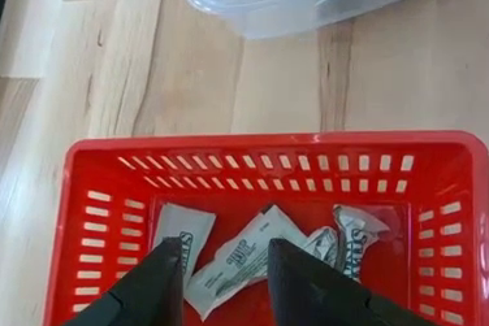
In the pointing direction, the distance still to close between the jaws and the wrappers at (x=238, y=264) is 6.8 centimetres.
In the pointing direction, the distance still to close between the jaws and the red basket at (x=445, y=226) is 3.1 centimetres.
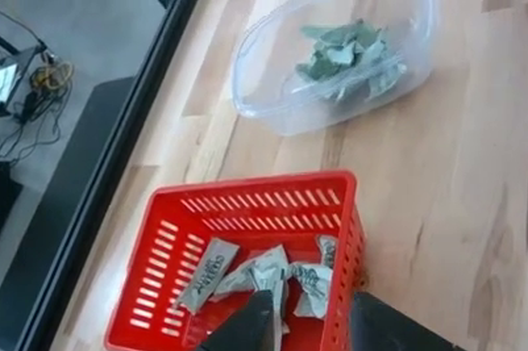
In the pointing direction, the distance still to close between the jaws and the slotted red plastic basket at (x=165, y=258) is 17.6 centimetres.
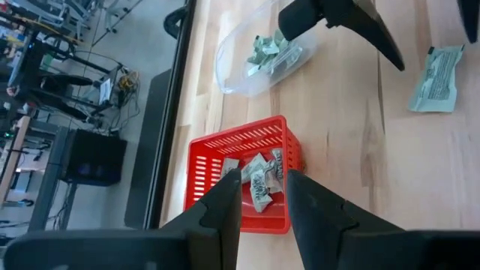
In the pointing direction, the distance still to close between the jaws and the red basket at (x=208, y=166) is 20.7 centimetres.
